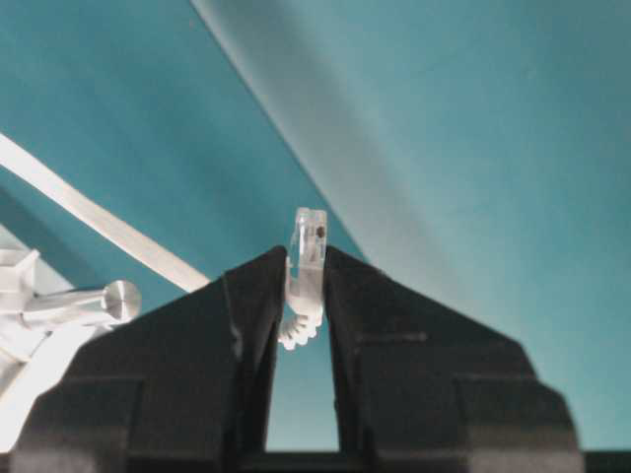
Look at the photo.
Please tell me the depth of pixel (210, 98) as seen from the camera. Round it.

32 cm

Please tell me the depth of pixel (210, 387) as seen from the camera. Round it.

8 cm

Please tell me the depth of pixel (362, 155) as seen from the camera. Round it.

37 cm

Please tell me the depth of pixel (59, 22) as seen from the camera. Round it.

27 cm

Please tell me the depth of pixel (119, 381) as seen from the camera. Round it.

8 cm

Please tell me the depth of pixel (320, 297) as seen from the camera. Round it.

15 cm

